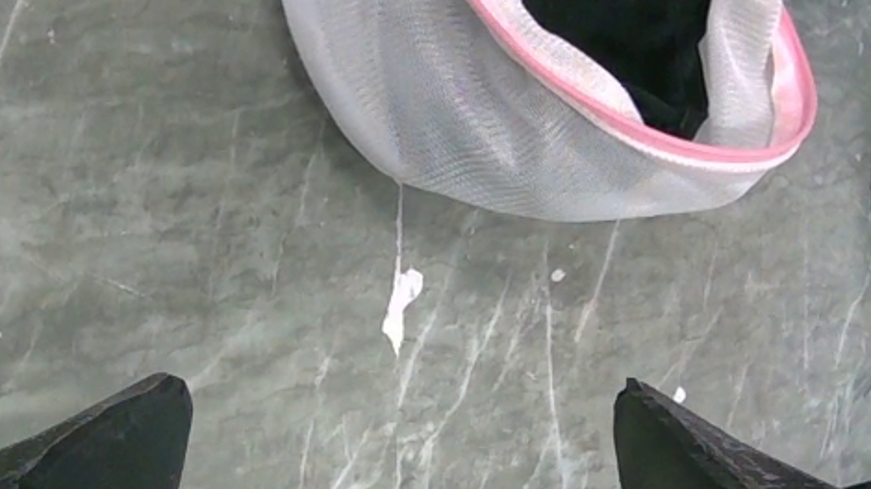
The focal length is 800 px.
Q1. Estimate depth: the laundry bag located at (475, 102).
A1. 24.8 centimetres

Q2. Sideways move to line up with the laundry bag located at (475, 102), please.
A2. 1.8 centimetres right

